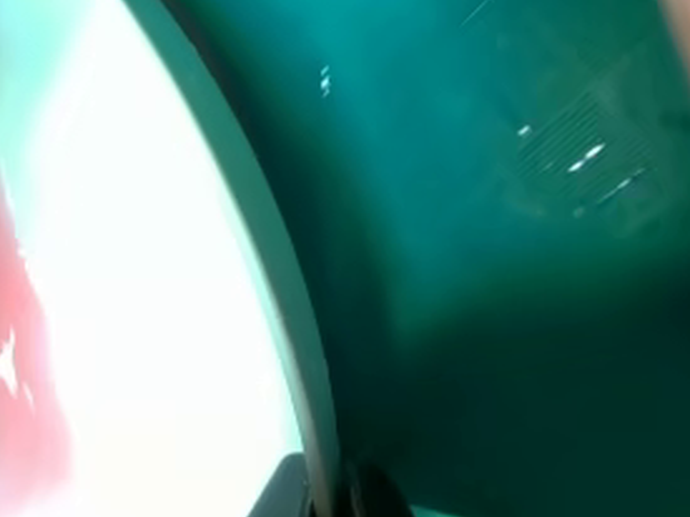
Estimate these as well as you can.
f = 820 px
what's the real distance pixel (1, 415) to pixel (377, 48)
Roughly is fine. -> About 3 inches
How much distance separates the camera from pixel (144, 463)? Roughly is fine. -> About 5 inches
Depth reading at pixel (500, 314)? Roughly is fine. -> About 4 inches
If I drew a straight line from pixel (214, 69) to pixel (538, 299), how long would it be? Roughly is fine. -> About 2 inches
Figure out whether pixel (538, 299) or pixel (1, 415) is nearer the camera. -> Pixel (538, 299)
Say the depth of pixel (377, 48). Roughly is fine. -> About 4 inches
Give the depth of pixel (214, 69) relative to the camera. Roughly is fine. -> About 4 inches
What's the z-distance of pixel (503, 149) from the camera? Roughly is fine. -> About 3 inches
